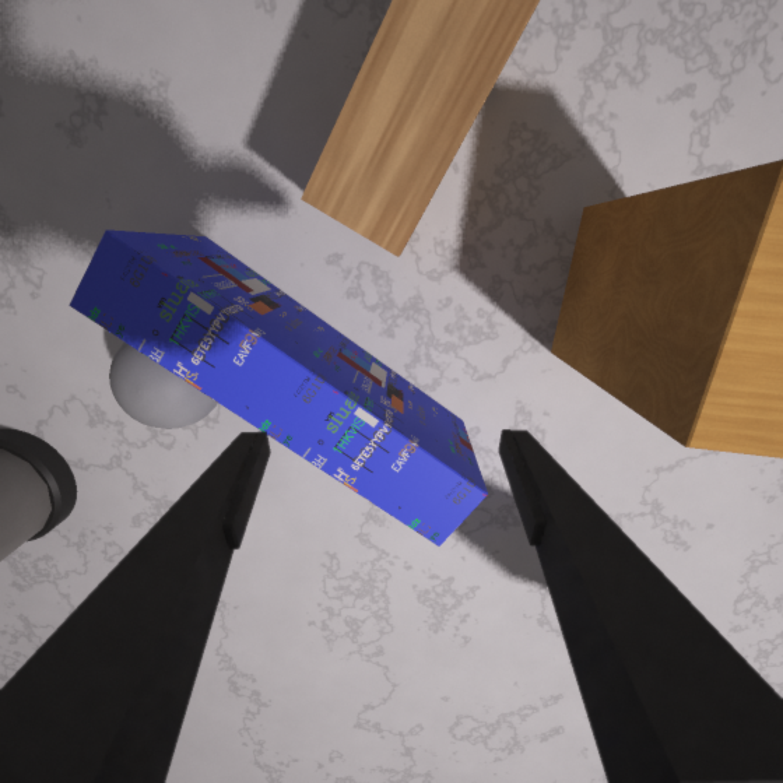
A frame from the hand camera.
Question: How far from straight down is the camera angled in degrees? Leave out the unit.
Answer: 18

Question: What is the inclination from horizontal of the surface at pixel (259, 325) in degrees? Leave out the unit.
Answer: 90

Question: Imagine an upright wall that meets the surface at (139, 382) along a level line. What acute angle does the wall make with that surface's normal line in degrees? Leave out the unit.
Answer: 10

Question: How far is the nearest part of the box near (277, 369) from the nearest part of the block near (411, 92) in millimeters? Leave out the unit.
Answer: 60

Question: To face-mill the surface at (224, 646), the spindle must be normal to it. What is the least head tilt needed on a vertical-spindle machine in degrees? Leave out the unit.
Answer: 0

